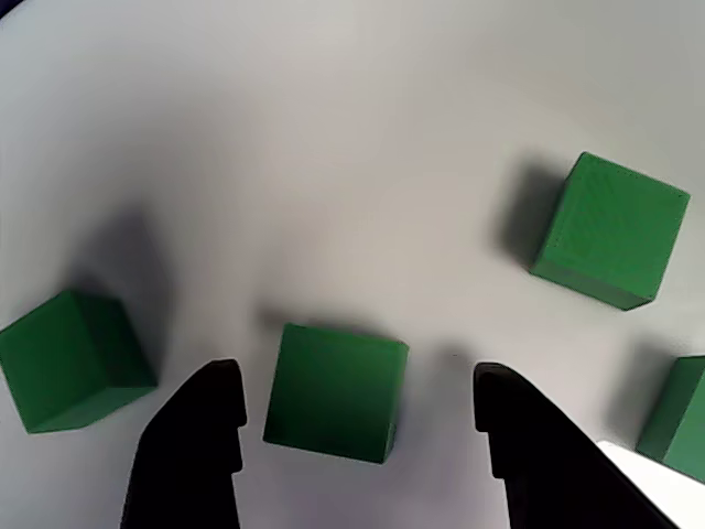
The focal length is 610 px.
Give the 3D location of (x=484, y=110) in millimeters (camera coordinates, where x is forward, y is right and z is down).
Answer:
(122, 18, -31)

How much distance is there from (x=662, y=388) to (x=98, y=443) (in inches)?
4.85

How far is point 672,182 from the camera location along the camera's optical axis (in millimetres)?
118

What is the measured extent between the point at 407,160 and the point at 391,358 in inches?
1.63

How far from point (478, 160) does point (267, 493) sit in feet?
0.27

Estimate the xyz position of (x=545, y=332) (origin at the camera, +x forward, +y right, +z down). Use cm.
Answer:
(11.8, 3.0, 1.4)

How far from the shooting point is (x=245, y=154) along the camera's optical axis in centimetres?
12.2

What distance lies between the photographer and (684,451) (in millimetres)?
95

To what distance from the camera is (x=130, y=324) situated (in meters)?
0.12

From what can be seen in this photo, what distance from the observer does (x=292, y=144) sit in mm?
122

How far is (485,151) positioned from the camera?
0.12 meters

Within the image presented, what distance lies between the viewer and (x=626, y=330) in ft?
0.38

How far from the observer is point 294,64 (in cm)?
12.4

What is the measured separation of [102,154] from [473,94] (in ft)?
0.28

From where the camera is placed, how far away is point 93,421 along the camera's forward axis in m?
0.11

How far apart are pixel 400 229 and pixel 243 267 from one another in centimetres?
3.3

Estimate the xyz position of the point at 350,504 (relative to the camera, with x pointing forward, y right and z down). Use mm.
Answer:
(111, -9, 48)

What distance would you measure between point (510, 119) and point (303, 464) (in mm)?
82
